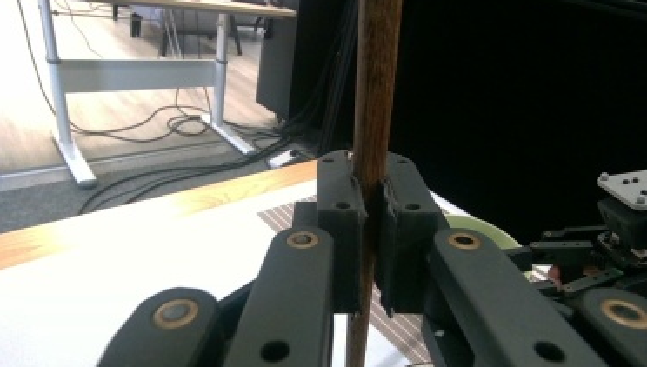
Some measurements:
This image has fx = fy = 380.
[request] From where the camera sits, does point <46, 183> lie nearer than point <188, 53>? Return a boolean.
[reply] True
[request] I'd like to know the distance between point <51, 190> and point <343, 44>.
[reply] About 1.30 metres.
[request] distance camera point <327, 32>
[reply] About 1.75 metres.
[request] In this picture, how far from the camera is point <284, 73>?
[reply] About 2.00 metres.
